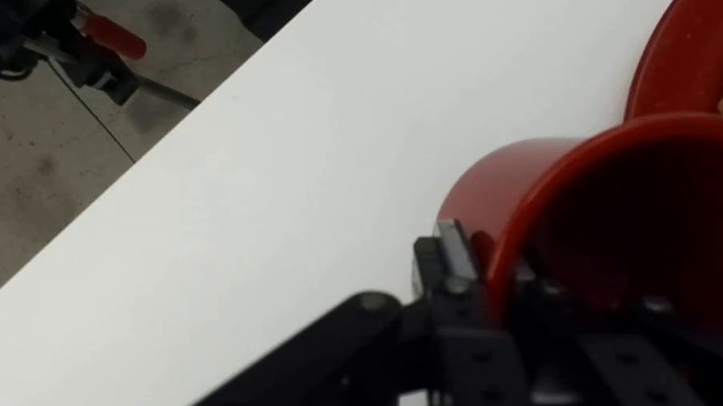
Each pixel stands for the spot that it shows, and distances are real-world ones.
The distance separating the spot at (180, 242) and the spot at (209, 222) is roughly 0.022 m.
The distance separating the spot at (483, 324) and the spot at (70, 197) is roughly 1.690 m.
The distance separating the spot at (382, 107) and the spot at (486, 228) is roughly 0.176 m.
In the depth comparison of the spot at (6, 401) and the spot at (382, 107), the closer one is the spot at (382, 107).
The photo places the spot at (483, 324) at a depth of 0.114 m.
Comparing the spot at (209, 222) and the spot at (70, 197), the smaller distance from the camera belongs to the spot at (209, 222).
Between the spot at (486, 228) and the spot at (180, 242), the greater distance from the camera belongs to the spot at (180, 242).
